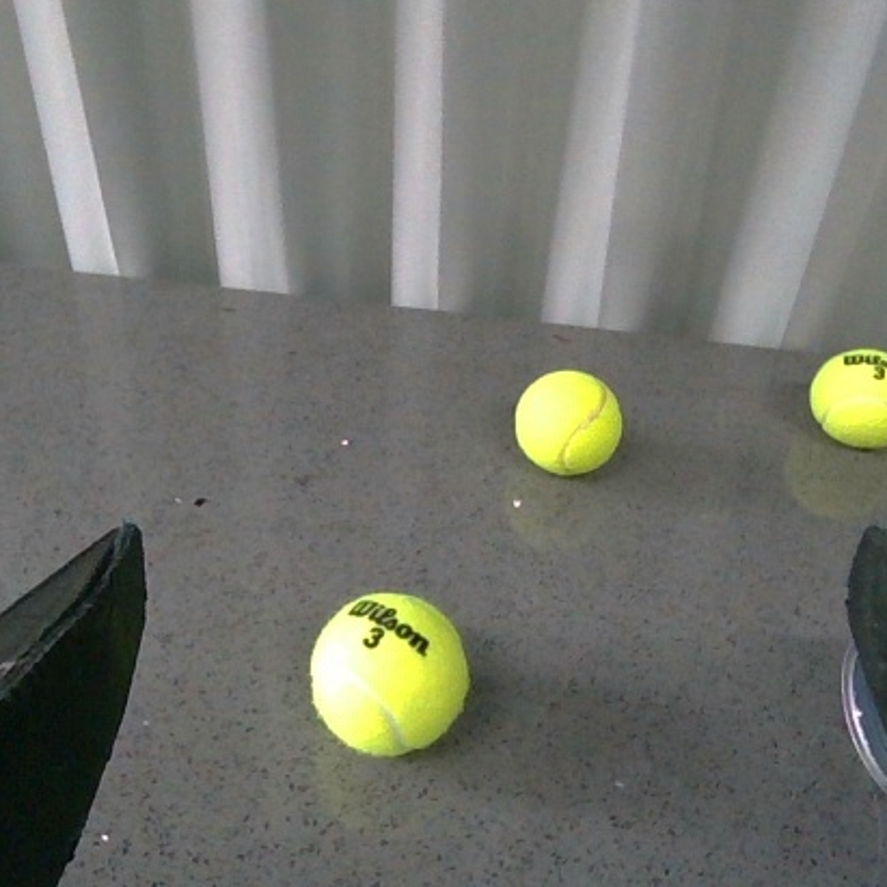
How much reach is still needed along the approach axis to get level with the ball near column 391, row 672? Something like 16.5cm.
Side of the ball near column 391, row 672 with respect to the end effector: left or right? left
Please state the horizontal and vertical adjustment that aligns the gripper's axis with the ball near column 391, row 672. It's 1.7cm left and 20.6cm down.
